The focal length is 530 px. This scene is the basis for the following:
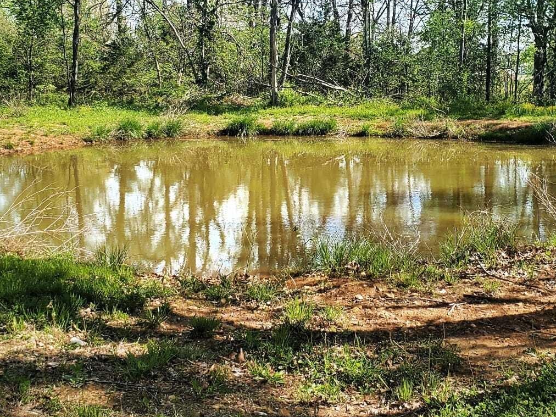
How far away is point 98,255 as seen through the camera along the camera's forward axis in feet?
22.0

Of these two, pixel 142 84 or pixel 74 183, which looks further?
pixel 142 84

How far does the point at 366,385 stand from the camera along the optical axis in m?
3.62

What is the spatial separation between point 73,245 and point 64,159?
8771mm

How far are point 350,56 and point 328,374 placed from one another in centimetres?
2633

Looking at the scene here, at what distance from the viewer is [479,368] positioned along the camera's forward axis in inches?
148

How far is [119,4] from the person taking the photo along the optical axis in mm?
25296

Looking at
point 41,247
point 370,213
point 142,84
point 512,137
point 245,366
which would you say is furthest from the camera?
point 142,84

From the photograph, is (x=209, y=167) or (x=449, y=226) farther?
(x=209, y=167)

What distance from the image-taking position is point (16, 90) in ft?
87.6

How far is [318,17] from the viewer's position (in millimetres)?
30871

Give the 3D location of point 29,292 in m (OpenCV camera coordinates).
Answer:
(-2.22, 0.71, 5.11)

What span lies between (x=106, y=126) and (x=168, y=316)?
49.8ft

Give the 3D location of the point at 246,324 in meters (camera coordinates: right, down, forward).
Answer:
(-0.25, 0.97, 4.79)

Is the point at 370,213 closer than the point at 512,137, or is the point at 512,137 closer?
the point at 370,213

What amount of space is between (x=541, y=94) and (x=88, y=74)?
863 inches

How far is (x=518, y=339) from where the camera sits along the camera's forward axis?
13.6ft

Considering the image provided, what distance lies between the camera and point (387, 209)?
9337 mm

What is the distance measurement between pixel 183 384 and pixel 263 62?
22069 mm

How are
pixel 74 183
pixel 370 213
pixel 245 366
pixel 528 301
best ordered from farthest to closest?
pixel 74 183 > pixel 370 213 > pixel 528 301 > pixel 245 366

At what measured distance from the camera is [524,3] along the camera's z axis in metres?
18.9

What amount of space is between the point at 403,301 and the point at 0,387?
133 inches

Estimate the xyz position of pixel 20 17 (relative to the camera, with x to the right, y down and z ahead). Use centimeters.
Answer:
(-1148, -862, 2373)
